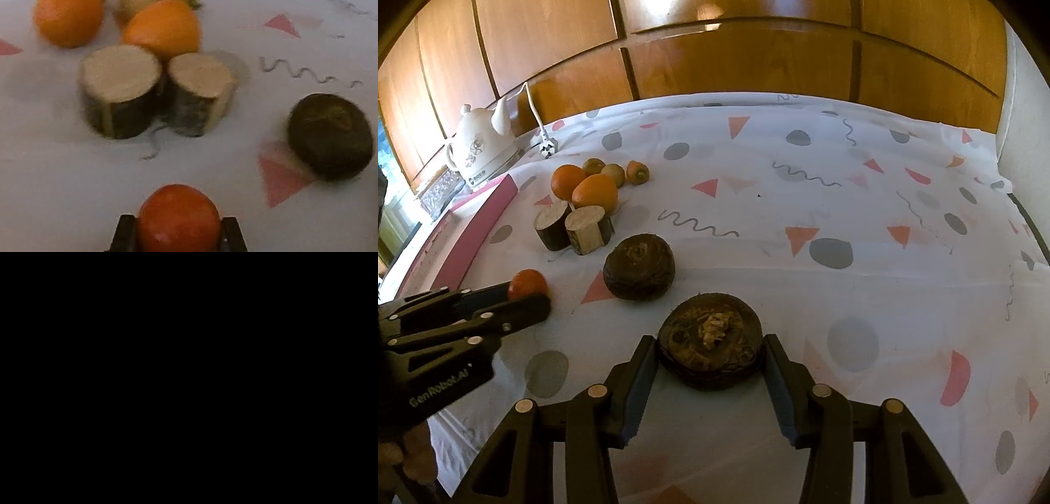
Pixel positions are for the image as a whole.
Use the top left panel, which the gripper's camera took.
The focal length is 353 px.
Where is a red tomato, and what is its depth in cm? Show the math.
Location: (177, 234)
Edge pixels: (138, 227), (220, 227)
Span in the image = 220 - 138 = 82 px
Physical span ~ 2.7 cm
Depth = focal length * physical span / span in the image = 353 * 2.7 / 82 = 11.6 cm
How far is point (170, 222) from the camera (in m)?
0.11
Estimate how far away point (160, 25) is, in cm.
16.4
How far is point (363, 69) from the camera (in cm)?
20.7
